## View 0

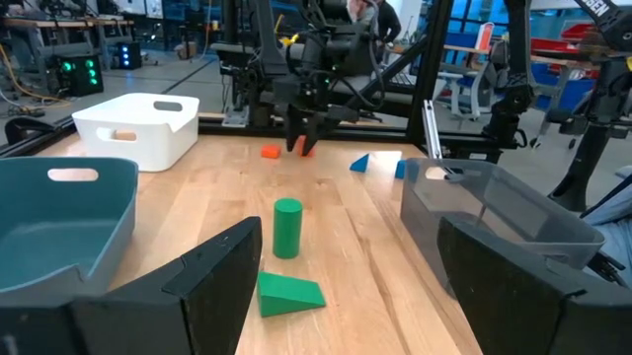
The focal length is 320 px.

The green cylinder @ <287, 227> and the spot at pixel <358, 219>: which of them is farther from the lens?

Looks like the spot at pixel <358, 219>.

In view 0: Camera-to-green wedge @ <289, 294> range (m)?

I'd say 0.279 metres.

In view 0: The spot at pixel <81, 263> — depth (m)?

Looks like 0.306 metres.

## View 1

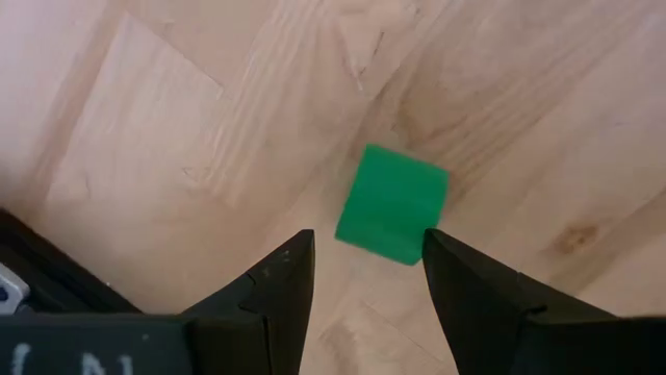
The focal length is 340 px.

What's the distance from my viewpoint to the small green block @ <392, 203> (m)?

Somewhere near 0.109 metres.

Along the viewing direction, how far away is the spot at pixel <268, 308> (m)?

Somewhere near 0.061 metres.

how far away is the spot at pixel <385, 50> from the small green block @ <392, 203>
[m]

My estimate is 0.050 metres.

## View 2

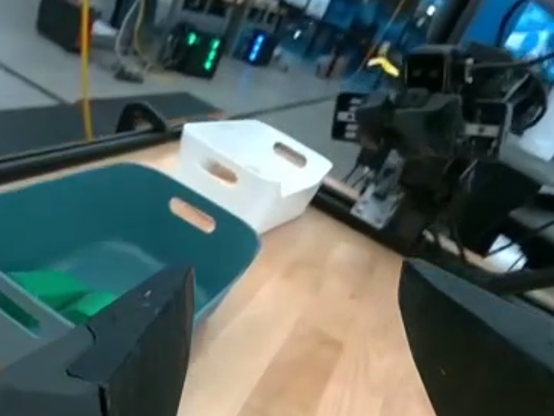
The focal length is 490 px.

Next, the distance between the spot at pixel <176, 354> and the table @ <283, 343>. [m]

About 0.345 metres.

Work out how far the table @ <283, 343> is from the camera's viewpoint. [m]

0.421 metres, roughly.

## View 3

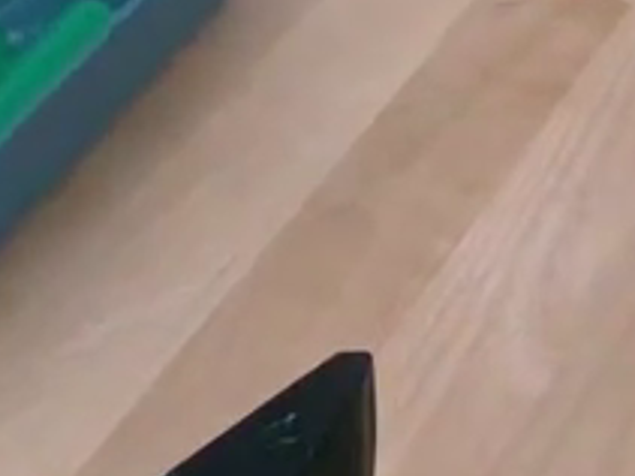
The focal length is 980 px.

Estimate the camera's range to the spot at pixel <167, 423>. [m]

Around 0.274 metres.

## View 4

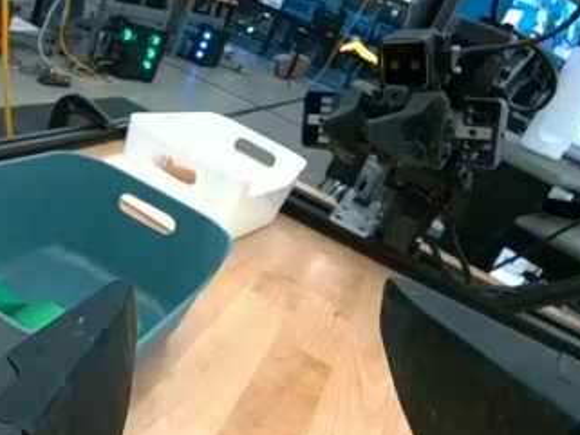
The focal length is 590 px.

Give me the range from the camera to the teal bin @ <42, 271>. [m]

I'd estimate 0.389 metres.

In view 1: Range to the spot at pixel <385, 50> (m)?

Approximately 0.110 metres.

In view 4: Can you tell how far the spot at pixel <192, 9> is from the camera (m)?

5.117 metres from the camera.

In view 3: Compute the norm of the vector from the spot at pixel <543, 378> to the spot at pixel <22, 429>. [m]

0.144 metres or so.

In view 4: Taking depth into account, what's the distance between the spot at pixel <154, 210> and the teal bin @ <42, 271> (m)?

That's roughly 0.090 metres.

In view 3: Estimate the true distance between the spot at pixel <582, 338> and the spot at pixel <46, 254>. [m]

approx 0.160 metres

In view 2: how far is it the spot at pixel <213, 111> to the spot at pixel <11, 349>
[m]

3.613 metres or so.

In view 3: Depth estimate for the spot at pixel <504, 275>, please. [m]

The spot at pixel <504, 275> sits about 0.294 metres away.

